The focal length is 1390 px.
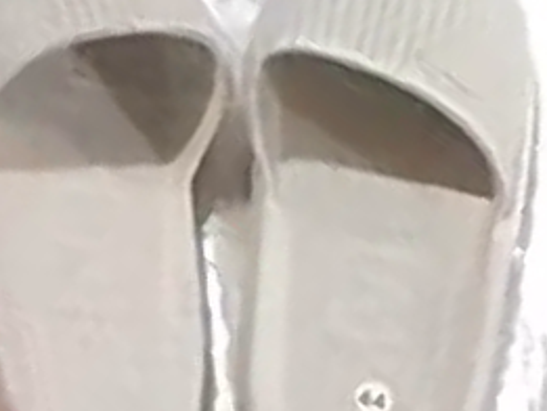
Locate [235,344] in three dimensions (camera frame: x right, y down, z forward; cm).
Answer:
(-1.5, 5.3, 53.3)

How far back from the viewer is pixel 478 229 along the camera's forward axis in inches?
21.48

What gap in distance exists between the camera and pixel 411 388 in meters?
0.525

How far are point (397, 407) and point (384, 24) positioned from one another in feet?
0.486

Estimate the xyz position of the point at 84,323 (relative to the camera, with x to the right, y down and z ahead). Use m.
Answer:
(-0.070, 0.044, 0.515)

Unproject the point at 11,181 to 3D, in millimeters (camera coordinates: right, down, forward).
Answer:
(-99, -9, 519)

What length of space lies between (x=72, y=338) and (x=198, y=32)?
125mm

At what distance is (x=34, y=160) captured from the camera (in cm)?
52.6

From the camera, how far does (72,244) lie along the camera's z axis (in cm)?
52.4

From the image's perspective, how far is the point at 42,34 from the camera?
0.512m

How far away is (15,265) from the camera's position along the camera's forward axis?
1.672 ft

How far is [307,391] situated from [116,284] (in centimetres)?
8.1

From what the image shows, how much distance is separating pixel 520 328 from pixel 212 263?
120 mm

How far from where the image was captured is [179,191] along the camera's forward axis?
0.553 m

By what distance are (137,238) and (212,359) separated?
5.5cm

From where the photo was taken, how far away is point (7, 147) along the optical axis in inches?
20.40

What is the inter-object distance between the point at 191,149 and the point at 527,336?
0.148 meters

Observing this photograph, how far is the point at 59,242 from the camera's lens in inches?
20.52
